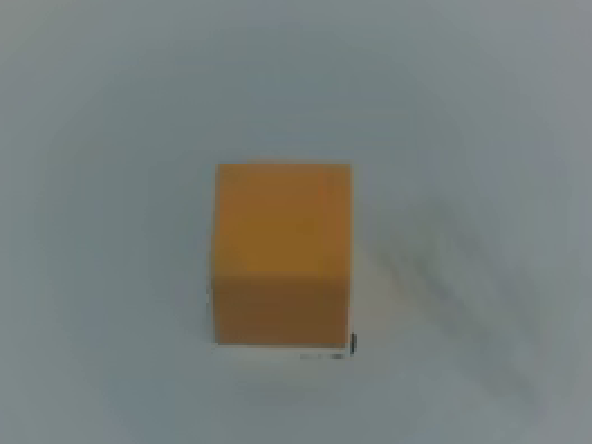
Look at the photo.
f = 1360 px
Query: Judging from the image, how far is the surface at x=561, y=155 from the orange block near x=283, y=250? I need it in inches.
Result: ~5.0 in
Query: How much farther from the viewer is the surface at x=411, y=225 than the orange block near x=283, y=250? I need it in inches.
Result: ~2.6 in
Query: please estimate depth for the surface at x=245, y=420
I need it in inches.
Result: ~16.4 in
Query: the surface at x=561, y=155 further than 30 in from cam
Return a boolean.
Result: false
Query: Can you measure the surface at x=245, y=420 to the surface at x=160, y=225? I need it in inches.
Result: ~3.0 in
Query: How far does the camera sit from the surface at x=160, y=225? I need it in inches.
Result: ~17.8 in
